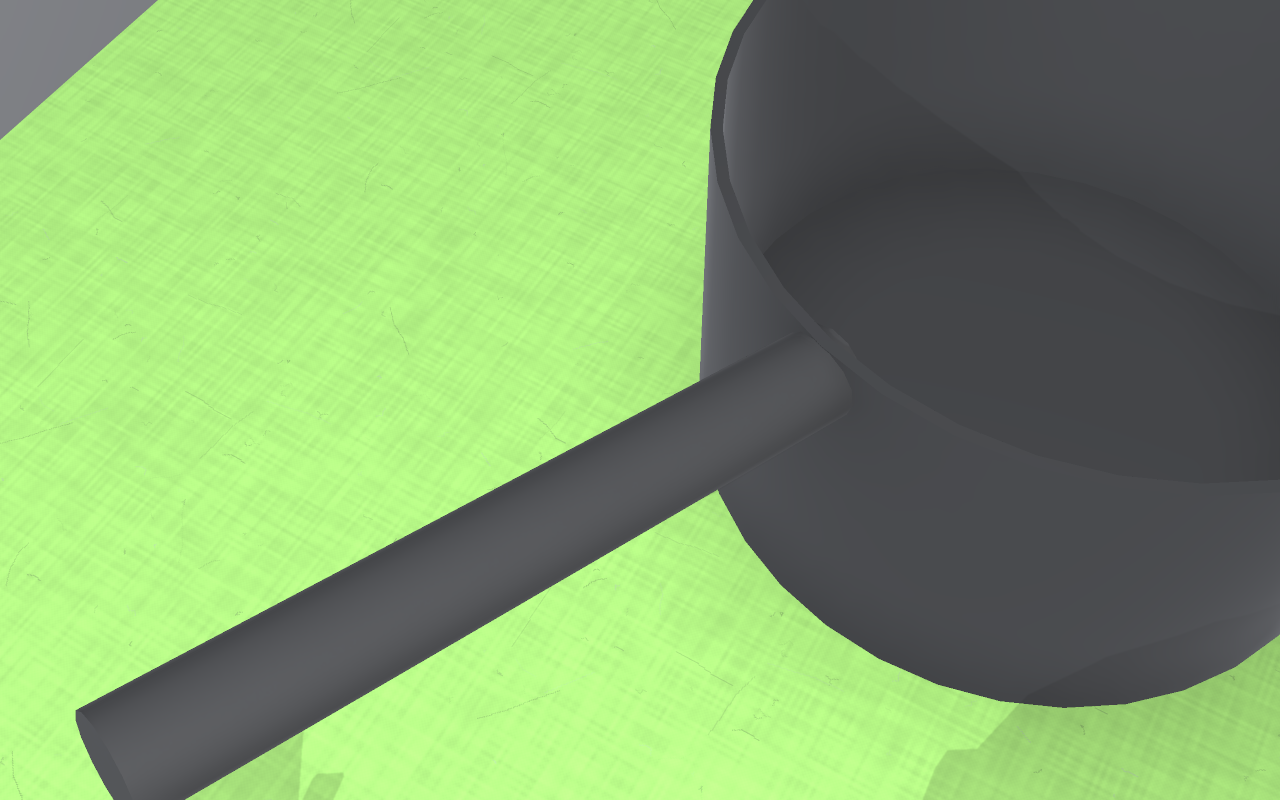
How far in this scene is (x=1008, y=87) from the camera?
1.587 ft

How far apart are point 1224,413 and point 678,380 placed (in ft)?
0.54

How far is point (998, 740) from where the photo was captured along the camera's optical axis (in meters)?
0.40

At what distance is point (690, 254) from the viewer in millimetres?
495

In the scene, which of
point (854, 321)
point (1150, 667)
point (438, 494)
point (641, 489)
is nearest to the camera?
point (641, 489)

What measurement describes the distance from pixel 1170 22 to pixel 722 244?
177mm

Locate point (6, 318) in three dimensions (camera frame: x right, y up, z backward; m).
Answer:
(-0.197, 0.025, -0.475)

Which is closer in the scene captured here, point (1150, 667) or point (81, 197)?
point (1150, 667)

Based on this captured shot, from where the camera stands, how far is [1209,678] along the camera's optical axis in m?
0.41

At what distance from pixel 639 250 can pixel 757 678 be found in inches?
6.00

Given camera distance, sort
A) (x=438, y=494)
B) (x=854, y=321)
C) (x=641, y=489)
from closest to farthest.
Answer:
(x=641, y=489), (x=438, y=494), (x=854, y=321)

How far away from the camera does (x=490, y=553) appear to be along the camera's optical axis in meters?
0.28

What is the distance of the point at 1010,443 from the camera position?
451 millimetres

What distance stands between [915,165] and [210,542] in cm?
25.4

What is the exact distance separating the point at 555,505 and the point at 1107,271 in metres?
0.26

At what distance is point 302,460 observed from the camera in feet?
1.47

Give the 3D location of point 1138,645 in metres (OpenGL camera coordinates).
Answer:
(0.122, -0.060, -0.376)

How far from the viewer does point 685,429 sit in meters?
0.31

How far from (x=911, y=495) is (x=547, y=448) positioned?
13.8 centimetres

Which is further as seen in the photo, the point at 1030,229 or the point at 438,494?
the point at 1030,229

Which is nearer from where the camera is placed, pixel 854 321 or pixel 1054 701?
pixel 1054 701

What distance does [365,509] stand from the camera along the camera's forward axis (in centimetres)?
43.9

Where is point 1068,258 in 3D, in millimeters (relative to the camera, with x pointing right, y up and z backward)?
(138, 45, -491)
